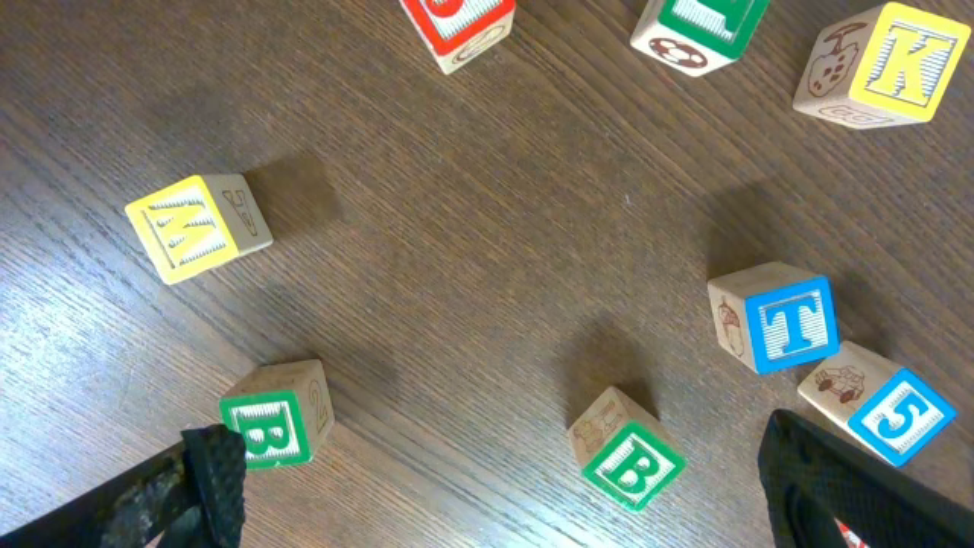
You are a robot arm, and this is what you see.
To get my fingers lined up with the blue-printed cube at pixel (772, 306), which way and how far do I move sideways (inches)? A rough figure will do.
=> Right 4 inches.
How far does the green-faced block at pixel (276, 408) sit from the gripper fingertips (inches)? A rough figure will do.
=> 5 inches.
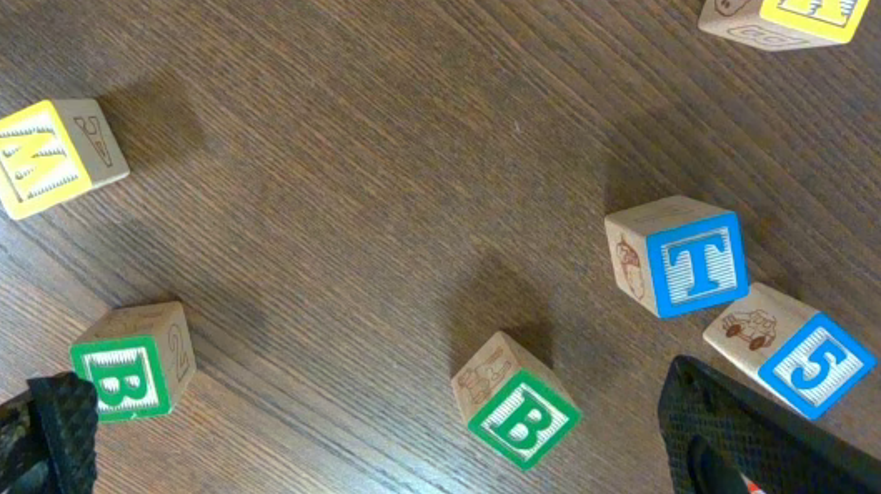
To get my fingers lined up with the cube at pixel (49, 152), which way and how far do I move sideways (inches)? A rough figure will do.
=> Left 4 inches.
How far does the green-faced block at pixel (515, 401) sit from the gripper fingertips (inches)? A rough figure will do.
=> 4 inches.
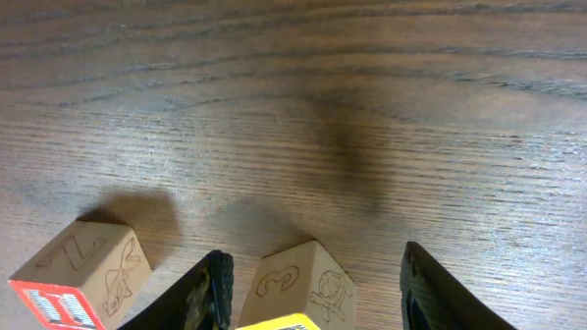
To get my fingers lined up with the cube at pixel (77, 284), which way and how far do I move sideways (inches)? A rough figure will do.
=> Left 3 inches.
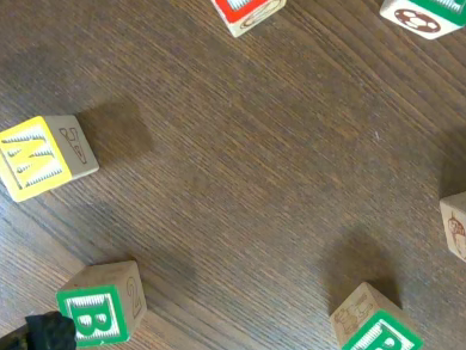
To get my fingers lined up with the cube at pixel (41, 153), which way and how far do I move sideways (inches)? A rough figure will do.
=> Left 4 inches.
